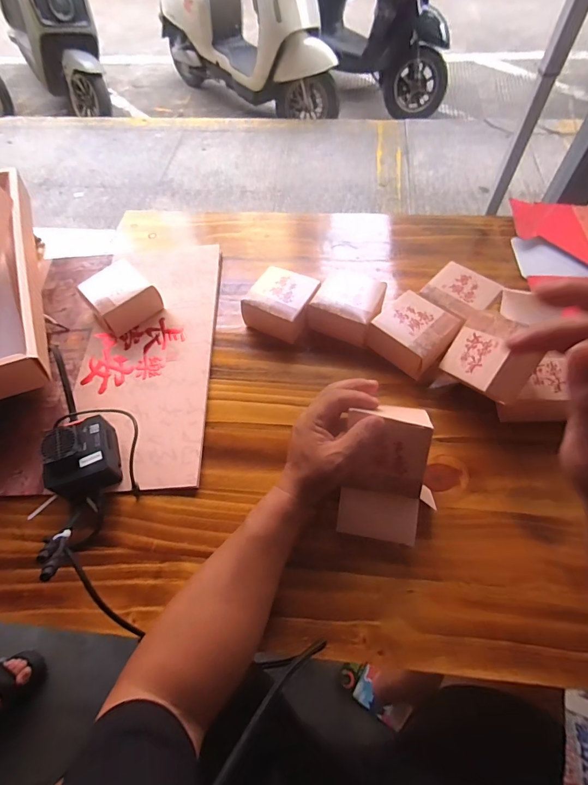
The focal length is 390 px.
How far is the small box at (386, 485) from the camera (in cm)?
41.8
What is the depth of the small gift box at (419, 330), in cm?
52.3
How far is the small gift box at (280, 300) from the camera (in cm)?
56.9
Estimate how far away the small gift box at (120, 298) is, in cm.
58.4
